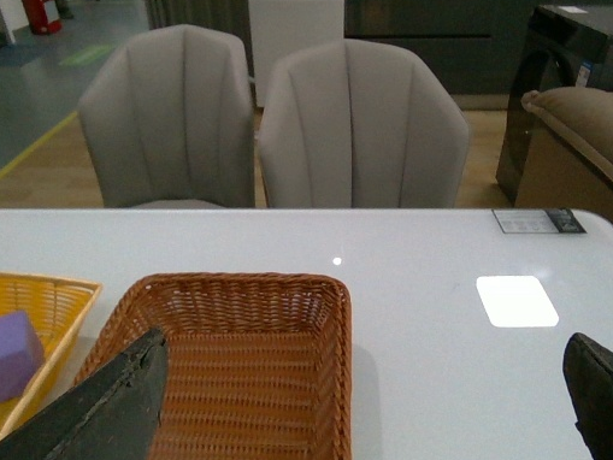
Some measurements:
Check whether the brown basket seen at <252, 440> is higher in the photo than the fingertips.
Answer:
no
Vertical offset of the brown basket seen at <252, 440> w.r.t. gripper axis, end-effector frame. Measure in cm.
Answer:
down 31.2 cm
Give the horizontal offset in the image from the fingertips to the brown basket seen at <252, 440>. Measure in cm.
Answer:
left 7.7 cm
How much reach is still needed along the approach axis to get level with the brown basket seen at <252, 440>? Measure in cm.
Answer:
21.2 cm
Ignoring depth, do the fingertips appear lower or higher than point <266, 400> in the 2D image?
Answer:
higher
